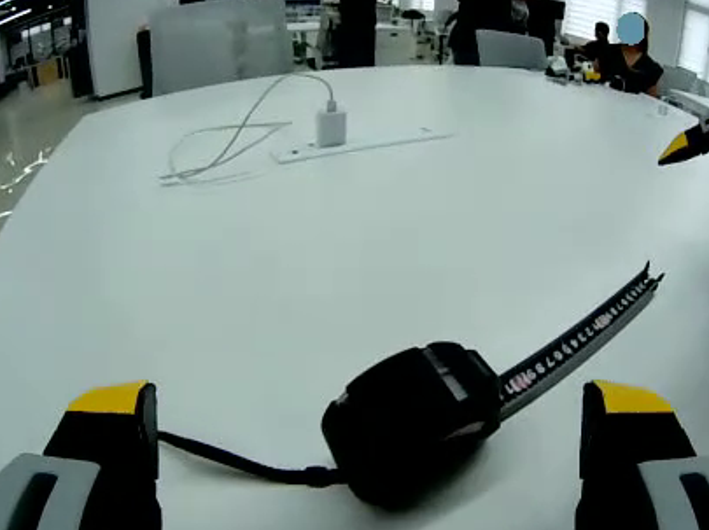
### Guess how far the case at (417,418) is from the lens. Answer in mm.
Depth: 131 mm.

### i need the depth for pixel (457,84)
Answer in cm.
Maybe 90.6 cm.

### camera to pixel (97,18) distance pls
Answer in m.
Close to 3.055 m.

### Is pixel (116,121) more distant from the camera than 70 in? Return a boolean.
false

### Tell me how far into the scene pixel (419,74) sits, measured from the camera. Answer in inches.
39.4 in, roughly.

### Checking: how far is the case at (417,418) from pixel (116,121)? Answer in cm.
It's about 90.6 cm.

